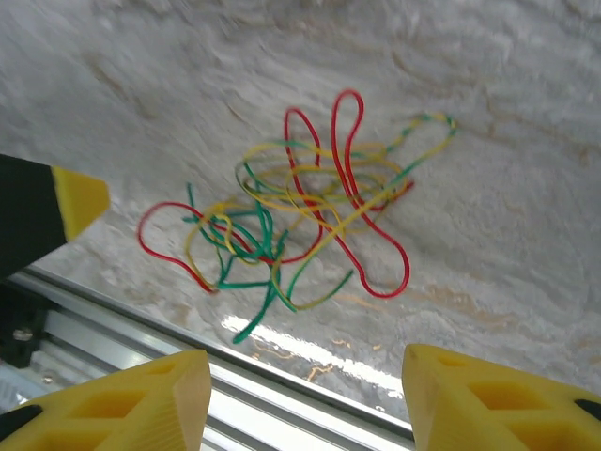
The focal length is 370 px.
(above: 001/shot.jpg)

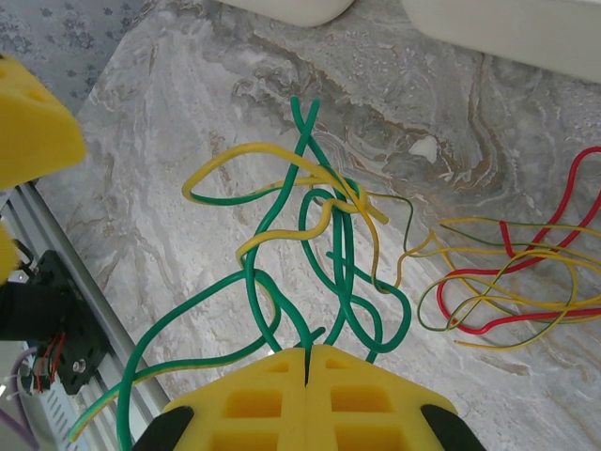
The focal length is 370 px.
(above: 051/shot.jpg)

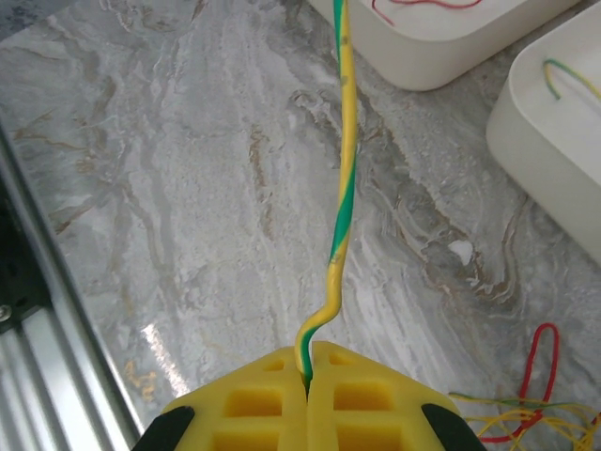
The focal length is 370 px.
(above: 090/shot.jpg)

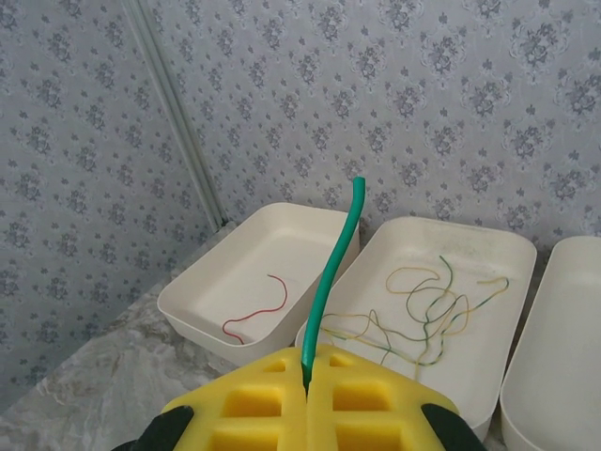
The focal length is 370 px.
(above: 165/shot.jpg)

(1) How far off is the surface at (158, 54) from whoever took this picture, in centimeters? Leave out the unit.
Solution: 80.1
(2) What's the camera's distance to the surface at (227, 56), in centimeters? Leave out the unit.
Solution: 72.1
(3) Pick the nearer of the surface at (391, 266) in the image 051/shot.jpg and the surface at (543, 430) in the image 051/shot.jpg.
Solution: surface at (543, 430) in the image 051/shot.jpg
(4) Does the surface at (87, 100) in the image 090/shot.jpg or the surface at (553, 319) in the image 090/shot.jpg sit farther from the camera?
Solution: surface at (87, 100) in the image 090/shot.jpg
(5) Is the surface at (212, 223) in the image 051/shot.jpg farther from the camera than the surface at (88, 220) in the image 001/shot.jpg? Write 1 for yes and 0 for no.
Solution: 1
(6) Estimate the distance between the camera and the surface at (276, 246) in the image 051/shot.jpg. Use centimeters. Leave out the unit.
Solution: 30.7
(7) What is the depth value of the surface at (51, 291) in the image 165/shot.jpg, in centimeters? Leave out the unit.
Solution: 70.6
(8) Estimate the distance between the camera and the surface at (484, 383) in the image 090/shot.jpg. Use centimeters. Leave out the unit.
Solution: 27.1
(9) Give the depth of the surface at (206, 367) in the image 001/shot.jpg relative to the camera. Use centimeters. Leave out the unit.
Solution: 9.2
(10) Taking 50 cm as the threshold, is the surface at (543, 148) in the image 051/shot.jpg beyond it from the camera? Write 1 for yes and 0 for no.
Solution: 0
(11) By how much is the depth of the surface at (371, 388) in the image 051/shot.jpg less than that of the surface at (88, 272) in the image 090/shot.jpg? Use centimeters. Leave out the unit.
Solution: 26.0
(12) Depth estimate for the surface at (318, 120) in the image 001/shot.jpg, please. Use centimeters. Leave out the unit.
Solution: 27.4
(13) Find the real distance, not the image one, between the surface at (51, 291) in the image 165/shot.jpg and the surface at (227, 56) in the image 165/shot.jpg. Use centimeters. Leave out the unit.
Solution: 57.4
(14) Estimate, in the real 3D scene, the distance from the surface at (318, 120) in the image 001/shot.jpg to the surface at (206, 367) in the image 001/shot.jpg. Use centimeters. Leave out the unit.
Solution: 21.7
